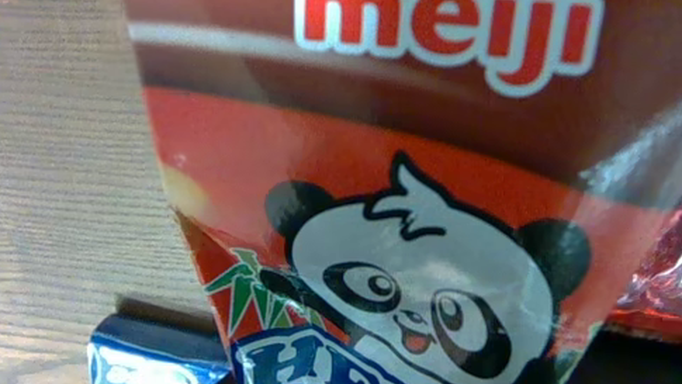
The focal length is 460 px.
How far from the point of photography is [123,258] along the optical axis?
8.99 inches

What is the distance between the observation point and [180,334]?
0.231 m

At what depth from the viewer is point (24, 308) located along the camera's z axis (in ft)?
0.823

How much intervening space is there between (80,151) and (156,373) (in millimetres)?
109

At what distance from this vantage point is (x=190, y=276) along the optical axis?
0.740ft

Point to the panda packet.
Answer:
(398, 282)

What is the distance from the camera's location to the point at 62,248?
0.760 feet

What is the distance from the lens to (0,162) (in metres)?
0.219

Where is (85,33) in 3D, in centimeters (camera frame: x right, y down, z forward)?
(-10.1, -6.3, 18.9)

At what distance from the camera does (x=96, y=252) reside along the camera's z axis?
22.9cm

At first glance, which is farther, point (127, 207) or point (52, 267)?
point (52, 267)

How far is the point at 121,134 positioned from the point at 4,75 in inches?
2.05

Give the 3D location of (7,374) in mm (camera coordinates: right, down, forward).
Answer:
(-194, 107, 274)

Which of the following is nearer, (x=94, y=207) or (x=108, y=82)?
(x=108, y=82)

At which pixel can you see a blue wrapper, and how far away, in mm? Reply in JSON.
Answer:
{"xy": [146, 367], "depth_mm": 222}

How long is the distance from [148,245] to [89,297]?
51mm

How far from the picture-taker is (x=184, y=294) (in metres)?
0.231

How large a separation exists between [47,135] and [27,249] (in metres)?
0.065
